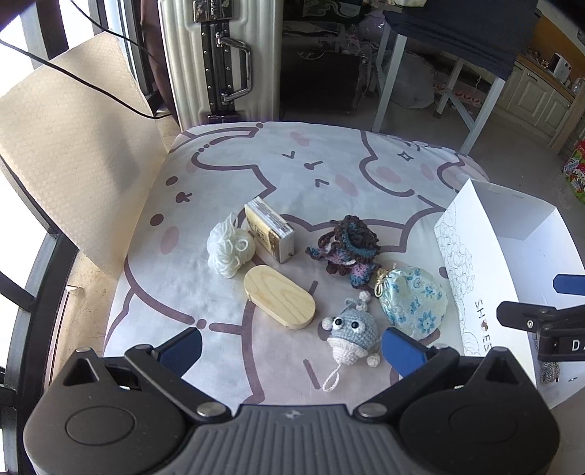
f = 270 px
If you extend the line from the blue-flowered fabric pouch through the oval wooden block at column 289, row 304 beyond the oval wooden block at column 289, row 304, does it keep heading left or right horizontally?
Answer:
Left.
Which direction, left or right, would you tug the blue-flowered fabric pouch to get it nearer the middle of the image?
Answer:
Left.
